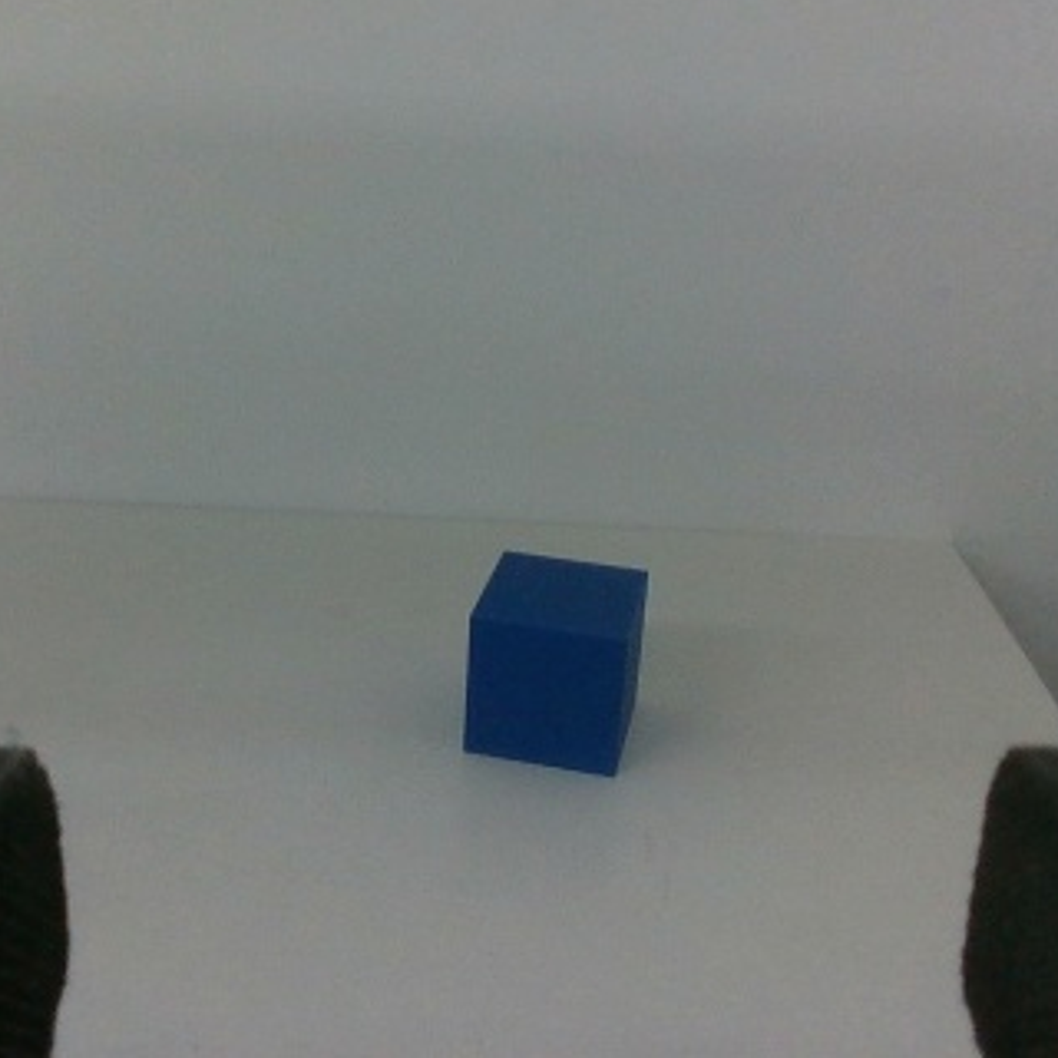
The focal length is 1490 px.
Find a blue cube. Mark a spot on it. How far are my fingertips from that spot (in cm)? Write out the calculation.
Where the fingertips would meet: pixel (510, 873), depth ≈ 11.9 cm
Blue cube: pixel (560, 610), depth ≈ 46.9 cm
Forward = object depth − fingertip depth = 46.9 − 11.9 = 35.0 cm
Right of the fingertips ≈ 3.7 cm
Down from the fingertips ≈ 1.2 cm
Distance = √(forward² + right² + down²) = √(35.0² + 3.7² + 1.2²) = 35.2 cm
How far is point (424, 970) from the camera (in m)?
0.391
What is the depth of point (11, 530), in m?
0.639
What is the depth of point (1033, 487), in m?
0.644
